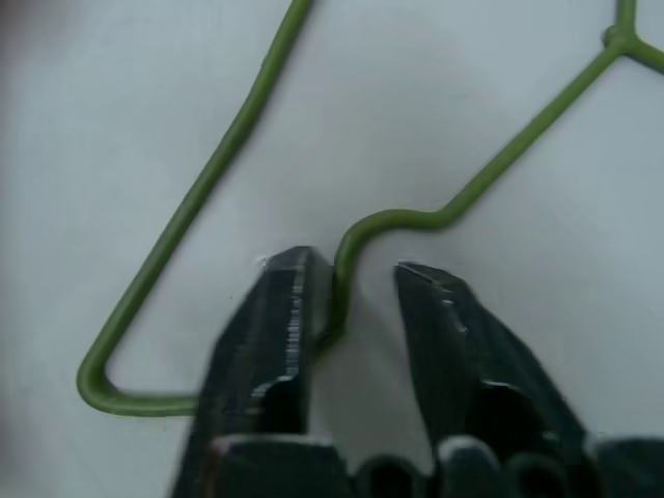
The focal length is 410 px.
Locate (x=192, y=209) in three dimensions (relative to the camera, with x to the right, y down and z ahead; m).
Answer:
(-0.036, -0.011, 0.109)

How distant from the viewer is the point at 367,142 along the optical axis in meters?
0.12

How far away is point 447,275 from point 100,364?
0.284 feet

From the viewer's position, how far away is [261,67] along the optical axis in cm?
11.6

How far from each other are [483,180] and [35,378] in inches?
5.05

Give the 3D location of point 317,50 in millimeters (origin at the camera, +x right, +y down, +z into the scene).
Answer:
(-3, -58, 120)

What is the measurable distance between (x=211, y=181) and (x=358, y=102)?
0.05 meters

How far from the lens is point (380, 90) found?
4.71 inches

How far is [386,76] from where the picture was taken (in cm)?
12.0

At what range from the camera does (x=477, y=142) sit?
11.9 centimetres

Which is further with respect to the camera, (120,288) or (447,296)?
(120,288)

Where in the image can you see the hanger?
[209, 182]

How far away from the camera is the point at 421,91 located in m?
0.12

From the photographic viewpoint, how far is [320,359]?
9.4 centimetres

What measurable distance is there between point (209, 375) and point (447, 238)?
77 millimetres

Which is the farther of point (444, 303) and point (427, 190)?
point (427, 190)

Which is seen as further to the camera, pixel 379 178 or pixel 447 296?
pixel 379 178

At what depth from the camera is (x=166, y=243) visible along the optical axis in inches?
4.19
